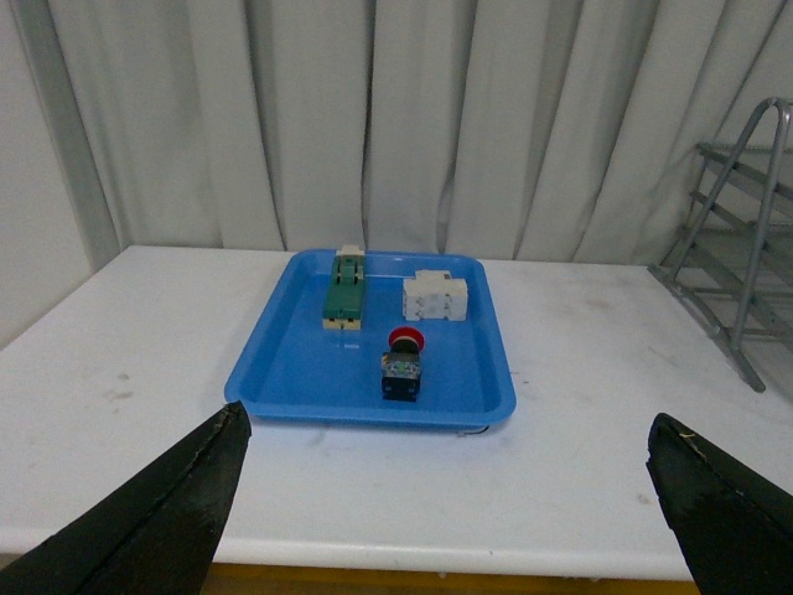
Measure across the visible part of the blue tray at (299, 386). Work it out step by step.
Real size: about 26.2 cm
Edges: (253, 331), (503, 346)
Size in the image = sqrt((503 - 253)^2 + (346 - 331)^2) = 250 px
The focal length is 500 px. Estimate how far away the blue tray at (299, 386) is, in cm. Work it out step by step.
Depth = focal length * real size / size in the image = 500 * 26.2 / 250 = 52.4 cm
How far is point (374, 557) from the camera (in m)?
0.352
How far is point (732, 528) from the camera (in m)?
0.078
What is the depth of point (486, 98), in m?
0.608
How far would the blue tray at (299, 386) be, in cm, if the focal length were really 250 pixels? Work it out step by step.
Depth = focal length * real size / size in the image = 250 * 26.2 / 250 = 26.2 cm
